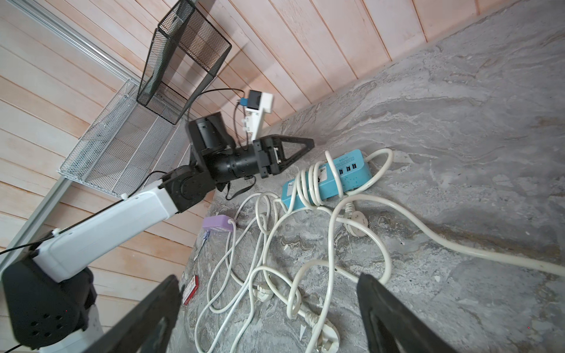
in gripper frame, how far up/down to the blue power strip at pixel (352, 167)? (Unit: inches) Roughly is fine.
Move 2 in down.

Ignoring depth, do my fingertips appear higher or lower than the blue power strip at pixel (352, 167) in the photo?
In the photo, the fingertips appear lower than the blue power strip at pixel (352, 167).

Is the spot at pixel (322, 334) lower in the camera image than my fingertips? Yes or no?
Yes.

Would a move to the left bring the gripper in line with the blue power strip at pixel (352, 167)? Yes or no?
No.

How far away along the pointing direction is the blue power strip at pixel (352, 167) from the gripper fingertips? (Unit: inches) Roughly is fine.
That'd be 9 in.

